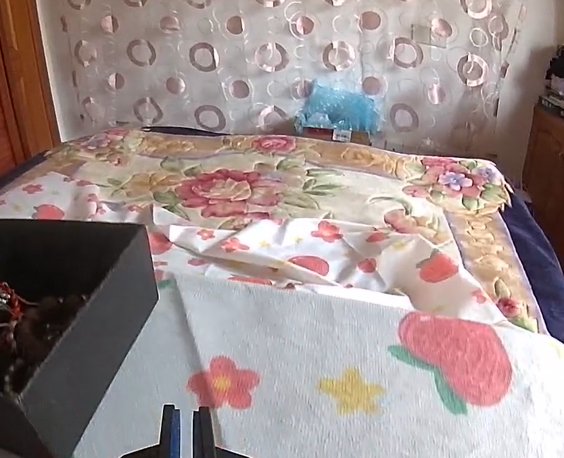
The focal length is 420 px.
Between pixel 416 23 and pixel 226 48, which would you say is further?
pixel 226 48

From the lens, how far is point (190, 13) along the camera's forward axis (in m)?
1.77

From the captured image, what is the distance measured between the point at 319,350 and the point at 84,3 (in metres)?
2.20

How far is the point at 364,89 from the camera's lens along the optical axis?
1.88 m

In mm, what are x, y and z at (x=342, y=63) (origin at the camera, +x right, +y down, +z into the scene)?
(311, -778, 1845)

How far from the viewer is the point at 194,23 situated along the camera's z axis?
5.867ft

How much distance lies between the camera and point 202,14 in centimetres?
176.5

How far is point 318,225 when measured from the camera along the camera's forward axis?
881 millimetres

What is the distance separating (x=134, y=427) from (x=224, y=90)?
1.95m

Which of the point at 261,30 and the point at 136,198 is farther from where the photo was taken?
the point at 261,30

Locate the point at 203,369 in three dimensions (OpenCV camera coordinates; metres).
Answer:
(-0.040, 0.072, 0.204)

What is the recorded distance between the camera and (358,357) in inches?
8.62

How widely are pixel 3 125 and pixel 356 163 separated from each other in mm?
1083

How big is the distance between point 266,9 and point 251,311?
72.19 inches

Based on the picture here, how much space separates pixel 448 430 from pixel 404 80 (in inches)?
74.08

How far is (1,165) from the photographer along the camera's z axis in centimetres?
107.9

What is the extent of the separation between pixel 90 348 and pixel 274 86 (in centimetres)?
190.8

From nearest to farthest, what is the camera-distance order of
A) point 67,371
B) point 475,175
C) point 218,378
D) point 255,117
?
point 67,371 < point 218,378 < point 475,175 < point 255,117

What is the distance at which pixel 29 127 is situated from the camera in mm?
1180

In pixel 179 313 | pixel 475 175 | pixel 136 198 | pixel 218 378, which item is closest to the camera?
pixel 218 378

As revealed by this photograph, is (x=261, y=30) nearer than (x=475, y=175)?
No

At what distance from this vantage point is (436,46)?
1691 millimetres

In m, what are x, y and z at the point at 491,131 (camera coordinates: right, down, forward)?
(1.026, -0.511, 1.810)
